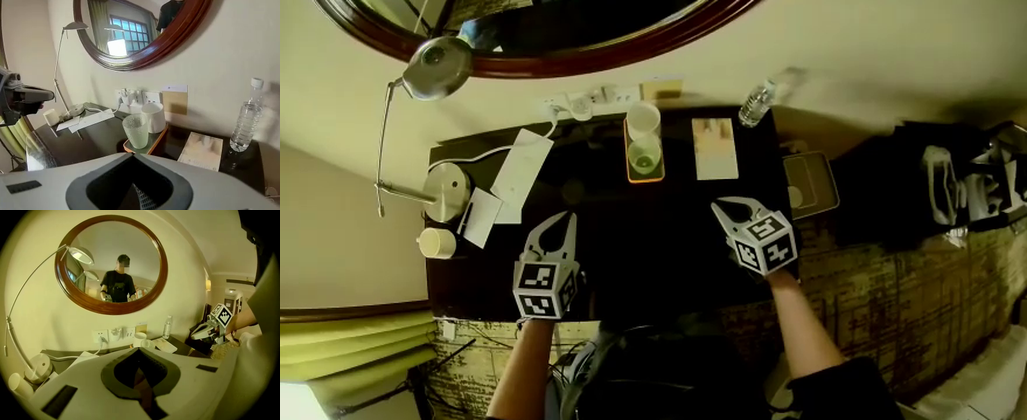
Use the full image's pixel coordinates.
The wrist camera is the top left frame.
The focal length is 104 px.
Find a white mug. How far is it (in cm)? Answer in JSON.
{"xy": [153, 116], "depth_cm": 33.8}
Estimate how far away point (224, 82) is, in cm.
25.4
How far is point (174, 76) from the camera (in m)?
0.35
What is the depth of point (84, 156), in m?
0.34
